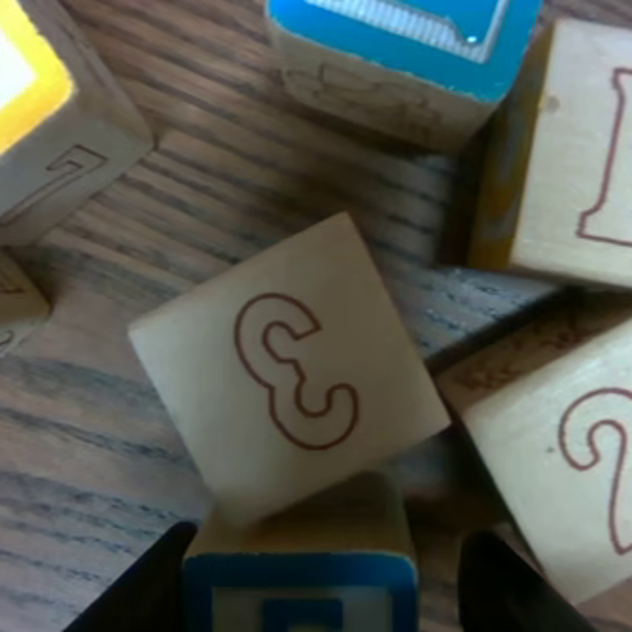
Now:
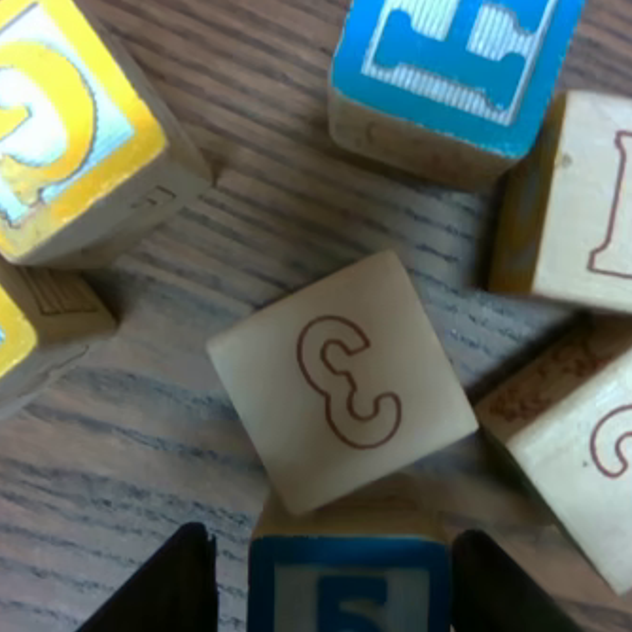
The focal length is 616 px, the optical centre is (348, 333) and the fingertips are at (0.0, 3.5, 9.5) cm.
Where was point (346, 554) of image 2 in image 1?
[293, 573]
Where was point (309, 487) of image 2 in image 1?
[252, 494]
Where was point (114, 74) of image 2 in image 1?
[8, 6]
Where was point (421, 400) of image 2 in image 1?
[381, 392]
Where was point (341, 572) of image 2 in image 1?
[288, 594]
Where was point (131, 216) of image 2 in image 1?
[50, 182]
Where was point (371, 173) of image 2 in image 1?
[335, 132]
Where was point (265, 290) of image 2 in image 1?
[215, 267]
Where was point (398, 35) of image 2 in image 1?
out of view
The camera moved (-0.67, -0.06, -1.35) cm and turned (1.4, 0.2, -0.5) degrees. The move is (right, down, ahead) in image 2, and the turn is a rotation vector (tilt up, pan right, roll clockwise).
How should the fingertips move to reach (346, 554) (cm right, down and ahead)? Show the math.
Same point in image 1: (293, 573)
Lens distortion: small
Without the rotation = (293, 573) rotated by (-1.4, -0.2, 0.5) degrees = (288, 590)
Disparity in x = 288 - 346 = -58 px
Pixels from centre = 288 - 348 = -60 px
Depth = (focal length * move right - pixels from centre * move ahead) / disparity = (616 * (-0.67) - (-60) * (-1.35)) / (-58) = (-412.72 - 81) / (-58) = -493.72 / (-58) = 8.5 cm
Right of the camera = (x - centre x) * depth / focal length = (346 - 348) * 8.5 / 616 = 0.0 cm
Down from the camera = (y - centre y) * depth / focal length = (554 - 333) * 8.5 / 616 = 3.0 cm
From the fingertips = (right, down, depth) - fingertips = (0.0, 3.0, 8.5) - (0.0, 3.5, 9.5) = (0.0, -0.5, -1.0) cm
Between the fingers? yes
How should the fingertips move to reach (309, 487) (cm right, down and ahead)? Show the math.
Same point in image 1: (252, 494)
Lens distortion: small
Without the rotation = (252, 494) rotated by (-1.4, -0.2, 0.5) degrees = (248, 509)
Disparity in x = 248 - 309 = -61 px
Pixels from centre = 248 - 348 = -100 px
Depth = (focal length * move right - pixels from centre * move ahead) / disparity = (616 * (-0.67) - (-100) * (-1.35)) / (-61) = (-412.72 - 135) / (-61) = -547.72 / (-61) = 9.0 cm
Right of the camera = (x - centre x) * depth / focal length = (309 - 348) * 9.0 / 616 = -0.6 cm
Down from the camera = (y - centre y) * depth / focal length = (487 - 333) * 9.0 / 616 = 2.2 cm
From the fingertips = (right, down, depth) - fingertips = (-0.6, 2.2, 9.0) - (0.0, 3.5, 9.5) = (-0.6, -1.3, -0.5) cm
Between the fingers? maybe
